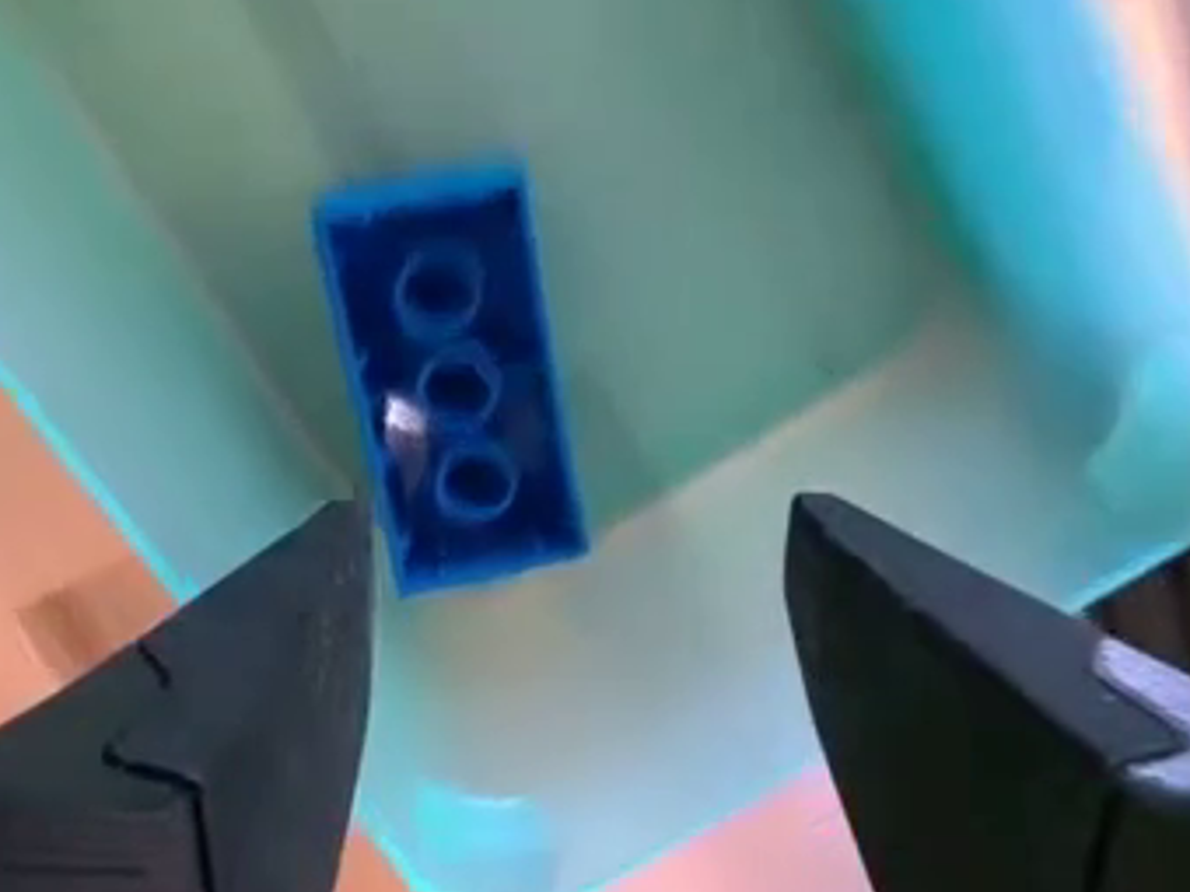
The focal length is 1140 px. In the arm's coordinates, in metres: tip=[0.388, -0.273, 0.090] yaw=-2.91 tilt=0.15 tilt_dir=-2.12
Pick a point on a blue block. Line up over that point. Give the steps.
Blue block: pixel (453, 383)
Spot straight below the gripper: (506, 351)
Error right in the picture ≈ -0.008 m
Error up in the picture ≈ -0.005 m
Picture right, in the arm's axes = (cos(yaw), sin(yaw)) = (cos(-2.91), sin(-2.91)) = (-0.973, -0.230)
Picture up, in the arm's axes = (-sin(yaw), cos(yaw)) = (0.230, -0.973)
Move = error right × picture right + error up × picture up = -0.008 × (-0.973, -0.230) + (-0.005) × (0.230, -0.973) = (0.007, 0.007) m
Target = tip + move = (0.388, -0.273) + (0.007, 0.007) = (0.395, -0.266) m
Length of the move = √(0.007² + 0.007²) = 0.010 m
Lined up before moving (within 0.02 m)? 0.010 < 0.02, so yes
